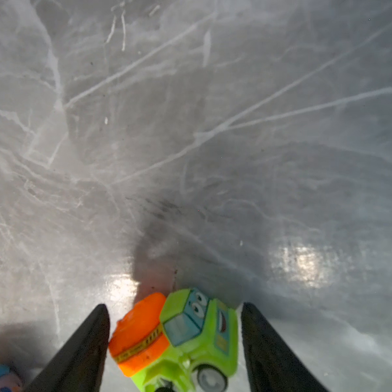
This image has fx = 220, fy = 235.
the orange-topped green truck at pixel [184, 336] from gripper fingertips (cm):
1.3
